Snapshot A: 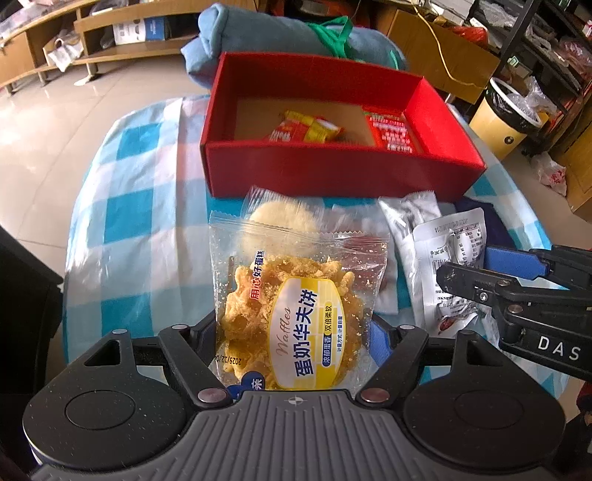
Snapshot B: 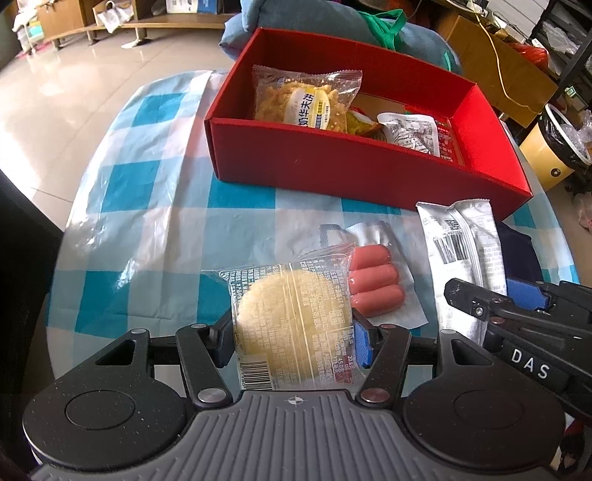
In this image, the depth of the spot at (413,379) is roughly 0.177 m.
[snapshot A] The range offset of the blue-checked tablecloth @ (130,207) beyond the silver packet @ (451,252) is 0.084 m.
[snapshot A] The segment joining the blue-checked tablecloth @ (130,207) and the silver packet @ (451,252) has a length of 0.277 m.
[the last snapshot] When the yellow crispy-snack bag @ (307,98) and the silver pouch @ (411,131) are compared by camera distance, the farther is the silver pouch.
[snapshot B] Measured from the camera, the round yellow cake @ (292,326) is 0.123 m away.
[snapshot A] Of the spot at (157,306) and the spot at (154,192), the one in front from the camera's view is the spot at (157,306).
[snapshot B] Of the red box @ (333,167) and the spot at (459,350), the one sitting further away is the red box @ (333,167).
